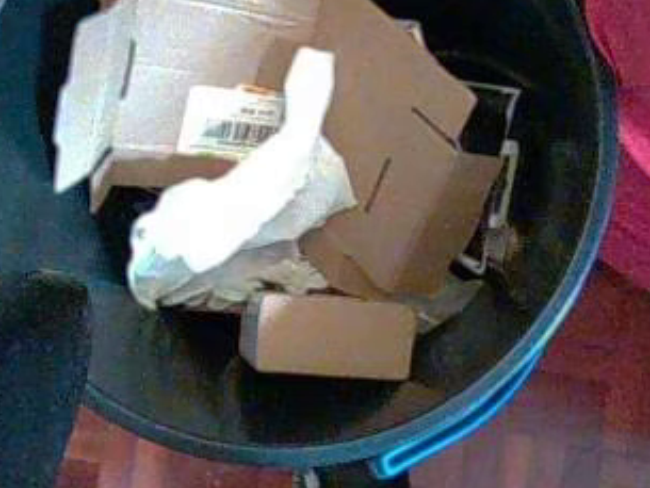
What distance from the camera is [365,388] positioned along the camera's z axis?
1.387ft

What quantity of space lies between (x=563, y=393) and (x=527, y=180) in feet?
0.742

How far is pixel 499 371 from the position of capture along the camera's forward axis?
0.338 metres

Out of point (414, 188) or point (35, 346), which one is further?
point (414, 188)

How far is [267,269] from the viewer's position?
0.477 metres

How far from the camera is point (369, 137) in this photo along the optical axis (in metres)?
0.441

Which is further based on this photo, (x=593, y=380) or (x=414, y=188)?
(x=593, y=380)

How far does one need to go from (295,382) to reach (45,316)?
0.355 metres

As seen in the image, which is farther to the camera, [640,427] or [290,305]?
[640,427]

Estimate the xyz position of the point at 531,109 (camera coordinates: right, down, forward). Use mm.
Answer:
(109, -70, 448)

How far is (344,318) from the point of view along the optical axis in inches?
16.28

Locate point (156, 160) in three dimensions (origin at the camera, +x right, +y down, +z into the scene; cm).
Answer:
(-9.3, -4.6, 48.2)

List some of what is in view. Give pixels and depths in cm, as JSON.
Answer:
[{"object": "black bin", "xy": [286, 148], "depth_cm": 43.6}, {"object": "folded cardboard box", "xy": [384, 107], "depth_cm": 43.2}, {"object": "crumpled white paper", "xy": [241, 209], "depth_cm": 42.6}]

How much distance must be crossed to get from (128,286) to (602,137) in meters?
0.256

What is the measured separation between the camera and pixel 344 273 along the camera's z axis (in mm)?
467

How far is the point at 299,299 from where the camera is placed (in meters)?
0.409

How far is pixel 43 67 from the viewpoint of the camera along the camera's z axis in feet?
1.364

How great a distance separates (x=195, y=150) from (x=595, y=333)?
12.38 inches
